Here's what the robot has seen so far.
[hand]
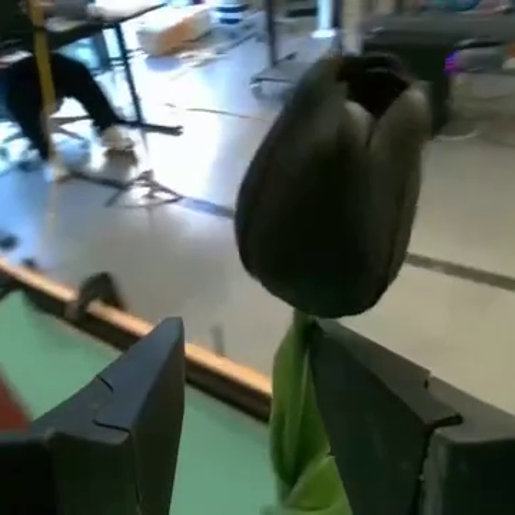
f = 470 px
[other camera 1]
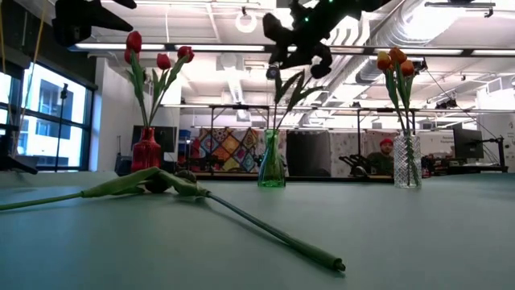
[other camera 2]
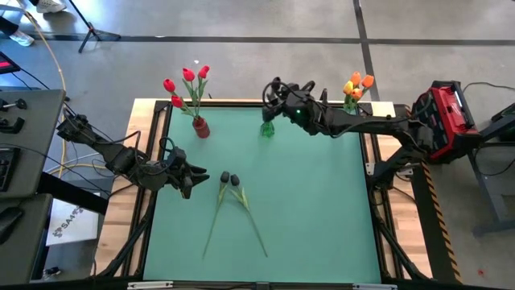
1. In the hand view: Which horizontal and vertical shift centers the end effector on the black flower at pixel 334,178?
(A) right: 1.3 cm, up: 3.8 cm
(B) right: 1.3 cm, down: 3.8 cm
A
